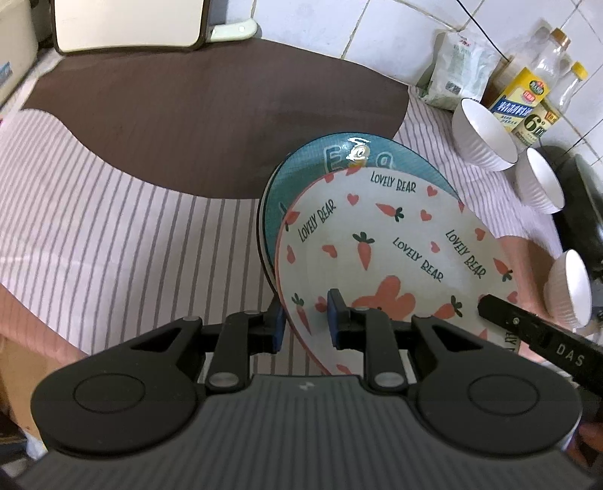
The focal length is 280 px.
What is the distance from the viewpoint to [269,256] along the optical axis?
158 millimetres

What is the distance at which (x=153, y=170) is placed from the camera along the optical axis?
21.9 cm

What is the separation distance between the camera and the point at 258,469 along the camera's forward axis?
0.117ft

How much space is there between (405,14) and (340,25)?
0.324ft

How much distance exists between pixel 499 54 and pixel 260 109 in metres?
0.400

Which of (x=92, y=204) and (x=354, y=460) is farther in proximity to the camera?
(x=92, y=204)

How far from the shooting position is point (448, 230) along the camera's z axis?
0.643ft

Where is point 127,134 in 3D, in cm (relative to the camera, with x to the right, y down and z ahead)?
(-17.9, -9.9, 22.5)

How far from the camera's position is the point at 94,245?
17.8 centimetres

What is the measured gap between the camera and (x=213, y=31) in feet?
0.980

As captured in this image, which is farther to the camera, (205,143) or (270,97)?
(270,97)

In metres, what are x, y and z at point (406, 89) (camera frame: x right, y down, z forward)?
(0.157, -0.232, 0.389)

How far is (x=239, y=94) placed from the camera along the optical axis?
28.3cm

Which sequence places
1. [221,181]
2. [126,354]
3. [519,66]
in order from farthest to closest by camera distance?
[519,66] → [221,181] → [126,354]

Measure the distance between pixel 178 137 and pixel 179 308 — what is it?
6.30 inches

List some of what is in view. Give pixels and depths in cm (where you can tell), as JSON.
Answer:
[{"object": "dark pan", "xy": [580, 204]}, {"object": "teal plate", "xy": [302, 170], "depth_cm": 19.0}, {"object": "brown mat", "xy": [211, 113], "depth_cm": 26.1}]

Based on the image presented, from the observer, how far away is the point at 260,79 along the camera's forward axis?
0.303 m

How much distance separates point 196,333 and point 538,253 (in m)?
0.457
